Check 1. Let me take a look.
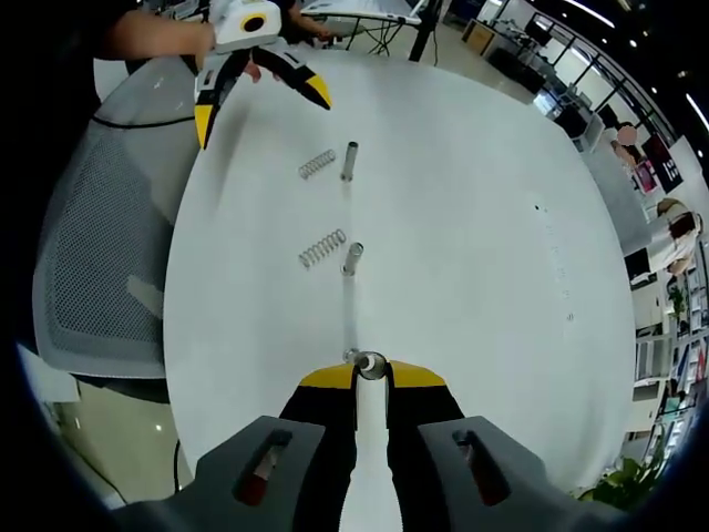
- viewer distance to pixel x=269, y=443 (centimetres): 4.6
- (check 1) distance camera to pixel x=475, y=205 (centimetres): 31.3
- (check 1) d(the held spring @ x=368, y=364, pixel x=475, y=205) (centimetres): 28.9
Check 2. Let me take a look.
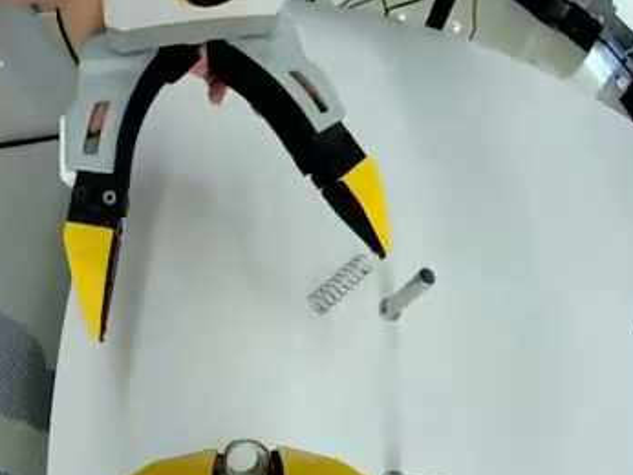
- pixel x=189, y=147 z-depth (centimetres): 30.8
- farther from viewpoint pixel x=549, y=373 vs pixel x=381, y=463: pixel x=549, y=373
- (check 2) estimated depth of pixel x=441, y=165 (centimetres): 37.1
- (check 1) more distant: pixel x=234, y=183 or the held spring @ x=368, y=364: pixel x=234, y=183
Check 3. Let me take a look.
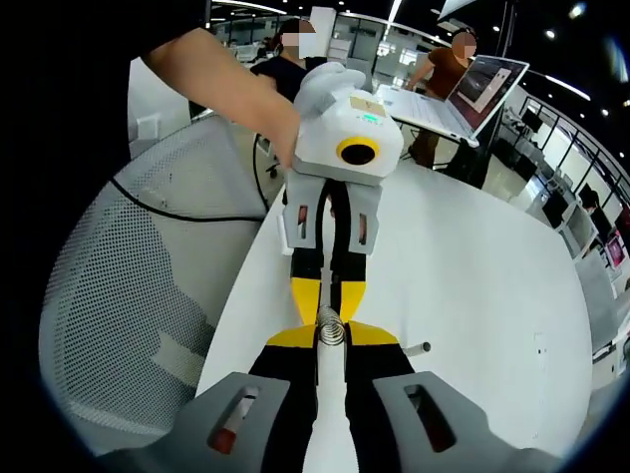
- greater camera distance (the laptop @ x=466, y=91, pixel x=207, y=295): laptop @ x=466, y=91
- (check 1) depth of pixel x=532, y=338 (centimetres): 26.1
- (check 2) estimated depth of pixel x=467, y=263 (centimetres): 31.4
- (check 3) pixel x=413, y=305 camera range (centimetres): 25.9
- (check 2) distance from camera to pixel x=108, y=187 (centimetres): 13.4
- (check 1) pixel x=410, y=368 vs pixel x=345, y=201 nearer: pixel x=410, y=368
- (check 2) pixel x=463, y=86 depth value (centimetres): 47.6
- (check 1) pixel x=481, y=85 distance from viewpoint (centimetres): 52.2
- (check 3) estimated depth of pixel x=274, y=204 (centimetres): 35.0
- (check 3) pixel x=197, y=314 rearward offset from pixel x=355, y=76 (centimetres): 10.3
